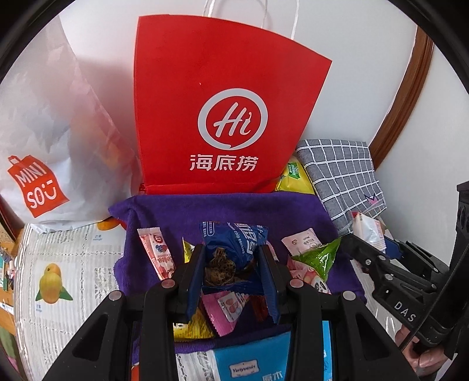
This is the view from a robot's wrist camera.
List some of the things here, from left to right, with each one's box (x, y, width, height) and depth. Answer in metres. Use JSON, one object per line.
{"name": "purple towel", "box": [110, 192, 256, 161], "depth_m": 0.316}
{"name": "red paper bag", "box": [134, 15, 198, 179], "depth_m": 0.174}
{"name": "pink snack packet", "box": [137, 227, 38, 53], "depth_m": 0.199}
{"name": "yellow snack packet", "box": [173, 307, 41, 34], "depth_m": 0.144}
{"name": "pink snack packet", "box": [201, 291, 48, 45], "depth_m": 0.153}
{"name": "yellow snack packet", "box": [275, 156, 40, 38], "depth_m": 0.332}
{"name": "pink snack packet", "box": [287, 258, 44, 36], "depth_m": 0.204}
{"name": "green snack packet", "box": [293, 238, 48, 43], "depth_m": 0.222}
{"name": "gray checkered pouch", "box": [296, 139, 90, 96], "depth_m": 0.375}

